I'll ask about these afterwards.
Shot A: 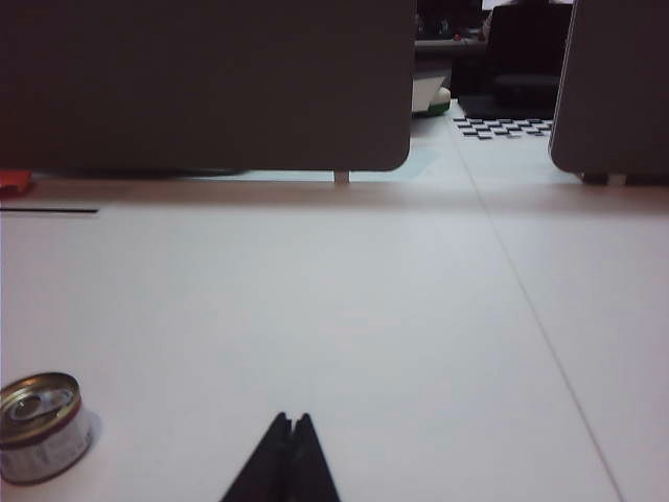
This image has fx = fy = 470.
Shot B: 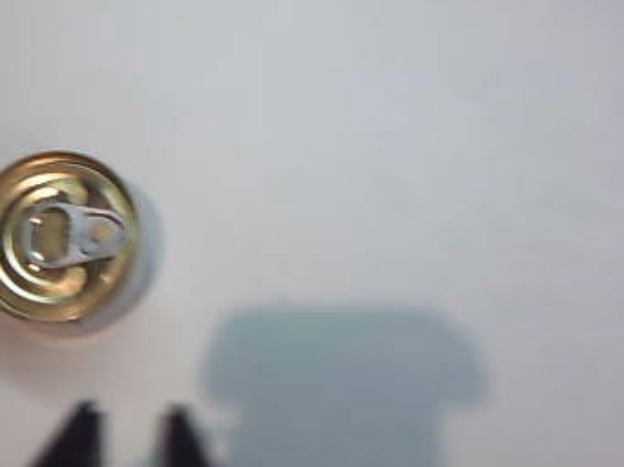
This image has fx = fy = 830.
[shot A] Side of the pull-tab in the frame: left.
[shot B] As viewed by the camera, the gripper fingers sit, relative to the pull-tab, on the right.
